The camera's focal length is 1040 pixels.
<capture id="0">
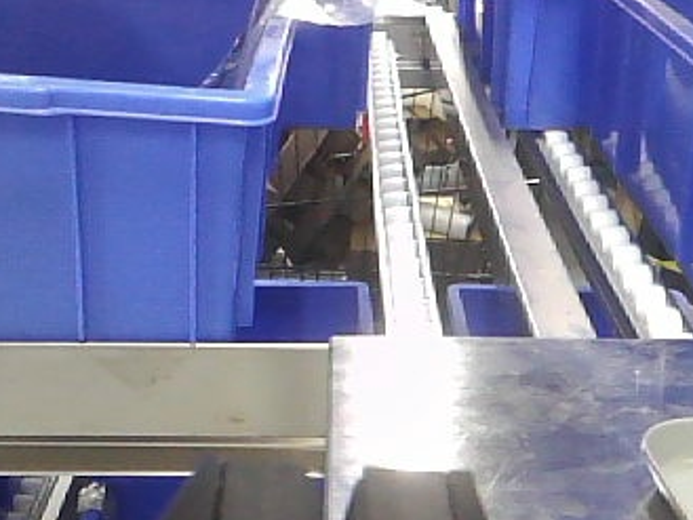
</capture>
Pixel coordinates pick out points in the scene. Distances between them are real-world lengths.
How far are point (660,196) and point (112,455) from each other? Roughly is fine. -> 42cm.
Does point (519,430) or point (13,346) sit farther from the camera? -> Point (13,346).
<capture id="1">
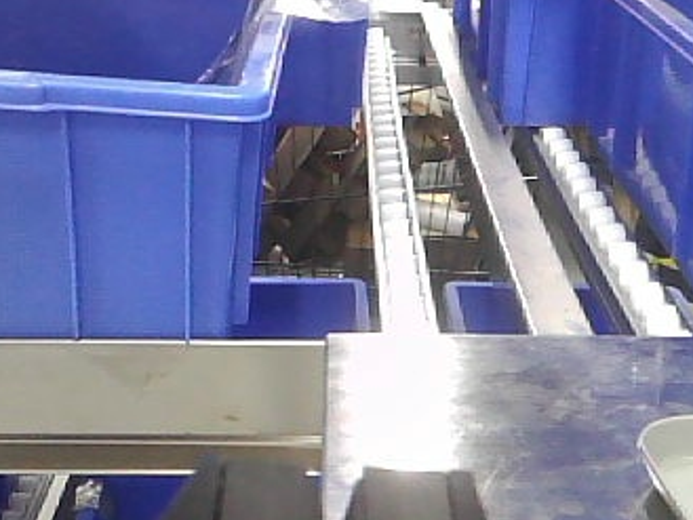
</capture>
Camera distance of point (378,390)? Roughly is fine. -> 49cm.
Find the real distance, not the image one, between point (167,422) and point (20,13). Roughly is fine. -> 51cm.
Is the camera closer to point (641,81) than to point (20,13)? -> Yes.
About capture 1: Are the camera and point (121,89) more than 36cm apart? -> Yes.
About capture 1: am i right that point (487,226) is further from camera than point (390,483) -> Yes.
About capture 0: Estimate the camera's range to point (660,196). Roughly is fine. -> 76cm.
